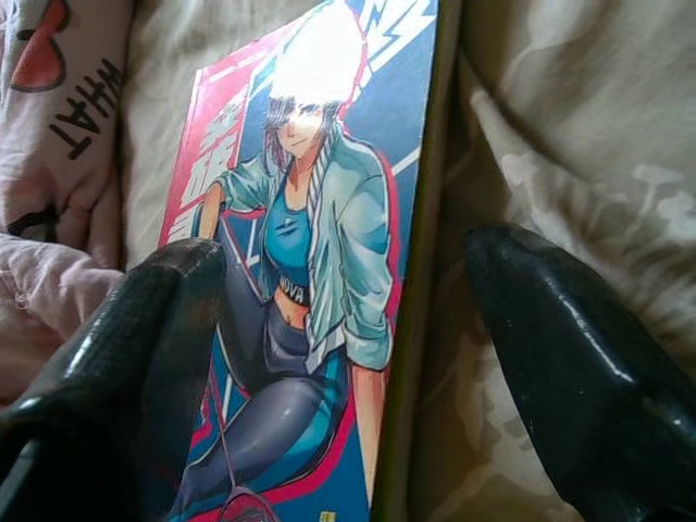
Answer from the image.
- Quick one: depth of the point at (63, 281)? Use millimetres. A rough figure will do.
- ~241 mm
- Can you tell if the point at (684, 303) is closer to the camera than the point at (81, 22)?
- yes
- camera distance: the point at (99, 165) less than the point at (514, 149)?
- no
